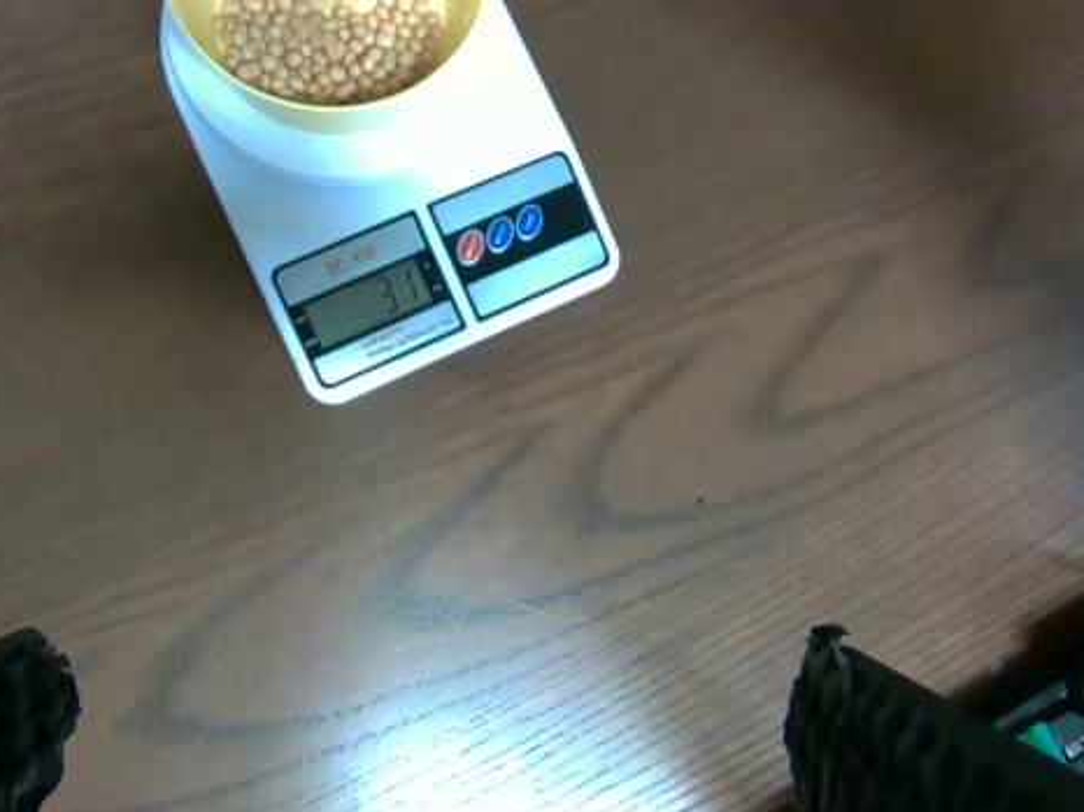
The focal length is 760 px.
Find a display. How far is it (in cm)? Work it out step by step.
Location: (382, 298)
Opposite edges: (314, 327), (425, 279)
Apparent span = √((425 − 314)² + (327 − 279)²) = 121 px
Actual span ≈ 5.2 cm
Depth = focal length × actual span ÷ apparent span = 760 × 5.2 ÷ 121 = 32.7 cm
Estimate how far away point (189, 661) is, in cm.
31.6
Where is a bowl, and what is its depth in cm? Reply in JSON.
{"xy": [317, 117], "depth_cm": 27.0}
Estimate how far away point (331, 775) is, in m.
0.317
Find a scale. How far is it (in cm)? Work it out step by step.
Location: (419, 224)
Opposite edges: (229, 216), (538, 77)
Apparent span = √((538 − 229)² + (216 − 77)²) = 339 px
Actual span ≈ 15.0 cm
Depth = focal length × actual span ÷ apparent span = 760 × 15.0 ÷ 339 = 33.6 cm
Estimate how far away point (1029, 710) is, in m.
0.337
